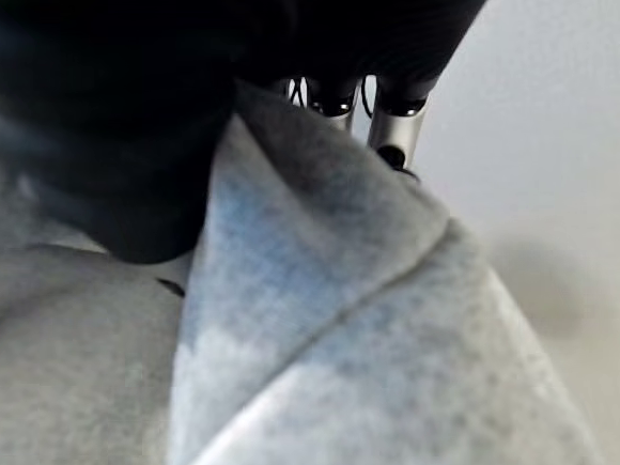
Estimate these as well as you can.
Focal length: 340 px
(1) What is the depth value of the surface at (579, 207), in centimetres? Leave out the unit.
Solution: 40.2
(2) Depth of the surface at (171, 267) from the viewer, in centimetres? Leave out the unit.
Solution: 9.5
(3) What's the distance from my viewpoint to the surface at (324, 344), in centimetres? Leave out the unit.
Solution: 6.2
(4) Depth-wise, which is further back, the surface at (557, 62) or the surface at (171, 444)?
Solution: surface at (557, 62)
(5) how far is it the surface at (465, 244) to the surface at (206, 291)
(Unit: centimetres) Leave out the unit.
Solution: 5.8
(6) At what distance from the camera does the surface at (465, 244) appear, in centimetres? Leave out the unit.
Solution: 7.6
